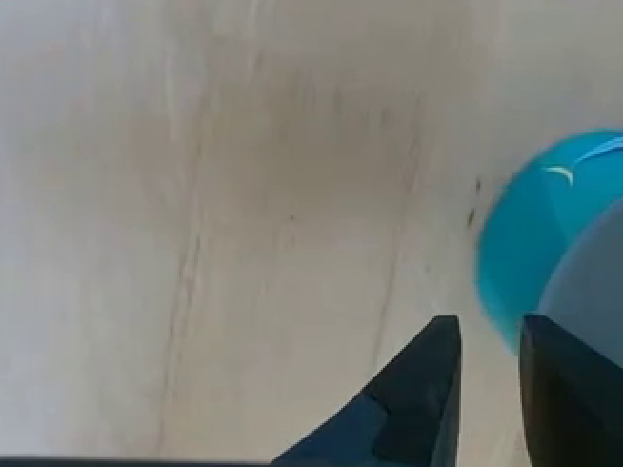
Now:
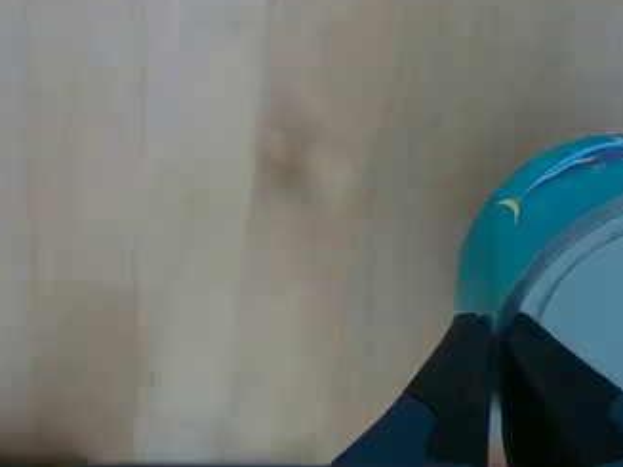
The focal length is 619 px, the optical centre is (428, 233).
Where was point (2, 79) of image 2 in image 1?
[121, 318]
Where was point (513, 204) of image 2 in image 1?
moved
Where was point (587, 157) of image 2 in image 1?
moved
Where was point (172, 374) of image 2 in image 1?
out of view
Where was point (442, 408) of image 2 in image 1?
on the gripper
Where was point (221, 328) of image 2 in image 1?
out of view
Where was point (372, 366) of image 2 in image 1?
out of view
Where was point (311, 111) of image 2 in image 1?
out of view
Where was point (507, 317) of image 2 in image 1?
on the gripper
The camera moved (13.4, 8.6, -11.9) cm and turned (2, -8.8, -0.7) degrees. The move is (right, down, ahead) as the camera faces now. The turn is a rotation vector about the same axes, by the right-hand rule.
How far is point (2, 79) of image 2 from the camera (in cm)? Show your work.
In image 1: (121, 318)
Lens distortion: small
Corrected for the turn = (121, 318) rotated by (-2, 8.8, 0.7) degrees = (230, 331)
Shift in y = 331 - 79 = 252 px
Pixels from centre = 331 - 233 = 98 px
Depth = (focal length · move down - pixels from centre · move ahead) / shift = (619 · 8.6 - 98 · (-11.9)) / 252 = (5323.4 - (-1166.2)) / 252 = 6489.6 / 252 = 25.8 cm
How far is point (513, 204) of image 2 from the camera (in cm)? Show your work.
In image 1: it moved, so can't triangulate
Estimated depth ≈ 12.0 cm
